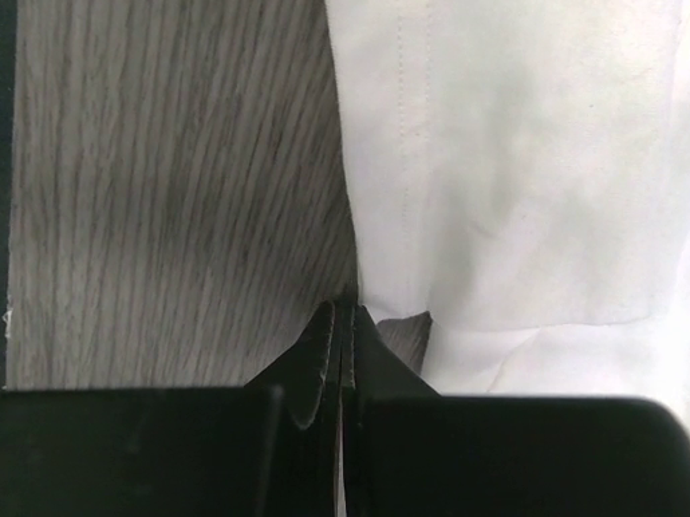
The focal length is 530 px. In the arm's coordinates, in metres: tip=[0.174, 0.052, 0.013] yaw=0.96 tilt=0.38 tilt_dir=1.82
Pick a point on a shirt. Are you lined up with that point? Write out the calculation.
Shirt: at (525, 133)
Spot straight below the gripper: (342, 312)
Gap right in the image: about 0.045 m
Gap up in the image: about 0.051 m
Image right, in the arm's axes = (cos(yaw), sin(yaw)) = (cos(0.96), sin(0.96)) = (0.574, 0.819)
Image up, in the arm's axes = (-sin(yaw), cos(yaw)) = (-0.819, 0.574)
Move = gap right * image right + gap up * image up = 0.045 * (0.574, 0.819) + 0.051 * (-0.819, 0.574) = (-0.016, 0.066) m
Target = tip + move = (0.174, 0.052) + (-0.016, 0.066) = (0.158, 0.118) m
Length of the move = sqrt((-0.016)^2 + 0.066^2) = 0.068 m
Lined up (within 0.02 m)? 0.068 >= 0.02, so no
